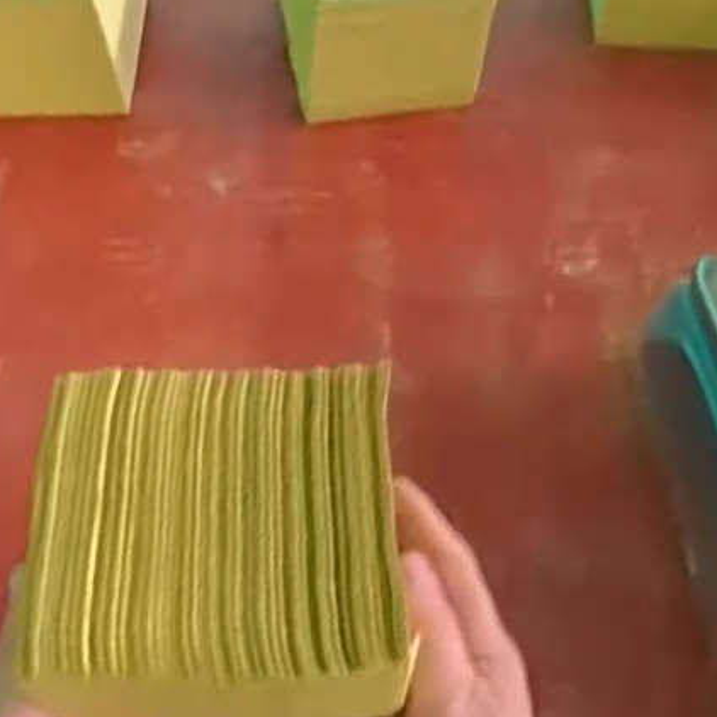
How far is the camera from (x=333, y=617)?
316 mm

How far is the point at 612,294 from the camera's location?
23.73 inches

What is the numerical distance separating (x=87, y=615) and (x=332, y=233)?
360 mm

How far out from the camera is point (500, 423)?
1.790 ft

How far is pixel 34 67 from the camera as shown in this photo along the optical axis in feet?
2.100

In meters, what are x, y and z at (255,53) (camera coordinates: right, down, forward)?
(-0.082, -0.243, 0.760)

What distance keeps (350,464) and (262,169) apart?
36.1 centimetres

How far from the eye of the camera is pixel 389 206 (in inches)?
25.27

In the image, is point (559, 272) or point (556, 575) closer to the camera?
point (556, 575)

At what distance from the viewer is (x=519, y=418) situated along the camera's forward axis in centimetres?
54.8

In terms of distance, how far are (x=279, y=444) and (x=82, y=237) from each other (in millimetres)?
327

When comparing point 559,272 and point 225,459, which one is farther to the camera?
point 559,272

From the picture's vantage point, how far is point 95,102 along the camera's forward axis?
0.675 metres

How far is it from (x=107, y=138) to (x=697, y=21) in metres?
0.433

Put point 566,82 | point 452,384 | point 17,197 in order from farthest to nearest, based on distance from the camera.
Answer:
1. point 566,82
2. point 17,197
3. point 452,384

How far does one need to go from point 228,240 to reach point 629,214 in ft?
0.857

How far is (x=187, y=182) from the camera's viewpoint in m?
0.654

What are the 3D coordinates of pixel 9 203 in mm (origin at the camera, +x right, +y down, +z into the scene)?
(-238, -106, 640)

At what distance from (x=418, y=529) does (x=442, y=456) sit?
134 millimetres

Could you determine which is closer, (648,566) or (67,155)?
(648,566)

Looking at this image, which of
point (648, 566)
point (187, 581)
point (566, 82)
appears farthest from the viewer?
point (566, 82)

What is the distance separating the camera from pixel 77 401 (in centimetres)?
36.3

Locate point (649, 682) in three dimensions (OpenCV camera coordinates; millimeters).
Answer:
(136, 152, 464)
